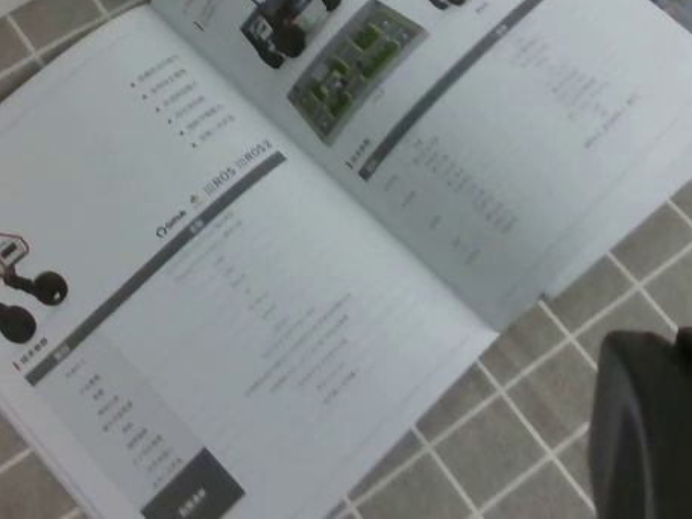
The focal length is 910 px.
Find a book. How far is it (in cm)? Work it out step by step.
Location: (225, 246)
Edges: (148, 6), (474, 360)
Span in the image = √((474 − 148)² + (360 − 6)²) = 481 px
Actual span ≈ 29.6 cm
Depth = focal length × actual span / span in the image = 910 × 29.6 / 481 = 56.0 cm
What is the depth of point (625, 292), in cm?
50.8
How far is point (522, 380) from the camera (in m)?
0.491
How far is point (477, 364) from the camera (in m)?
0.495
